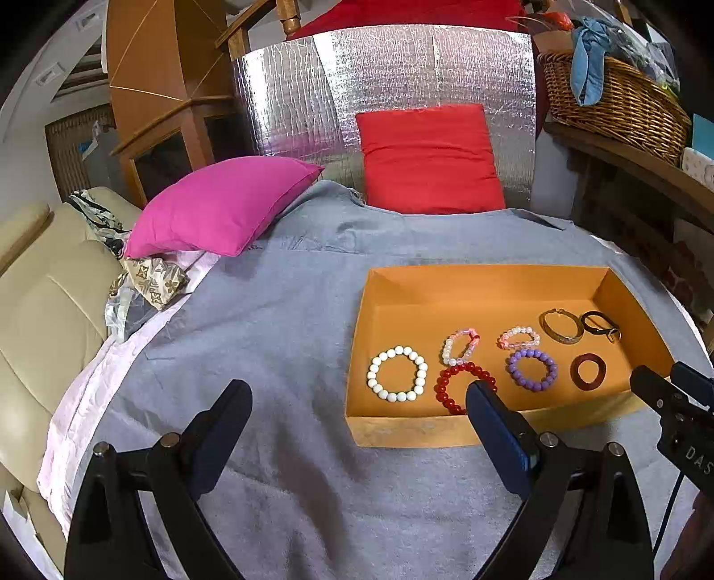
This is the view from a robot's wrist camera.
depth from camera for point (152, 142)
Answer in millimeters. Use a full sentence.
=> The range from the camera to point (152, 142) is 597 millimeters.
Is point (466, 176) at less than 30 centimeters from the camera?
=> nope
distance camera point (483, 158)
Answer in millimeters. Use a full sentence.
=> The distance between the lens and point (483, 158) is 648 millimeters.
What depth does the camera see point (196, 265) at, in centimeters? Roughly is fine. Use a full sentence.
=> From where the picture was taken, point (196, 265) is about 54 centimeters away.
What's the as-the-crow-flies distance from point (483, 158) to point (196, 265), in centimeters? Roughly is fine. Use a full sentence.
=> distance from point (483, 158) to point (196, 265) is roughly 81 centimeters
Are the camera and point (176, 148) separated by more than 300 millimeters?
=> yep
